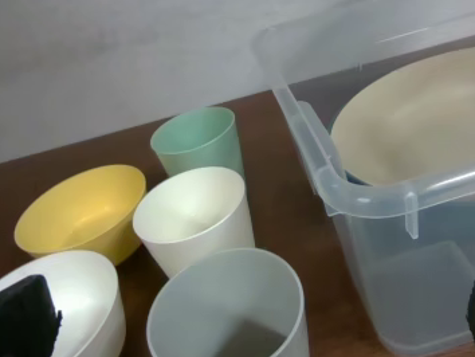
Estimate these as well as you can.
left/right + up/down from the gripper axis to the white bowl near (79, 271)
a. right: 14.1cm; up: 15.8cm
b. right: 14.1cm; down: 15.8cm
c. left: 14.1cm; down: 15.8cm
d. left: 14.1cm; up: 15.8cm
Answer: c
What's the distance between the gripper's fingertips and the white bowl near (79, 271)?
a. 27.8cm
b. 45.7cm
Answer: a
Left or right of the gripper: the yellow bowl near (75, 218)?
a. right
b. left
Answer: b
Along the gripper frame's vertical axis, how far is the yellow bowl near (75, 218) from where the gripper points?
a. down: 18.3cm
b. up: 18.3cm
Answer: a
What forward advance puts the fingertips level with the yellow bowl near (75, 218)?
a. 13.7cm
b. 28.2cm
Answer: b
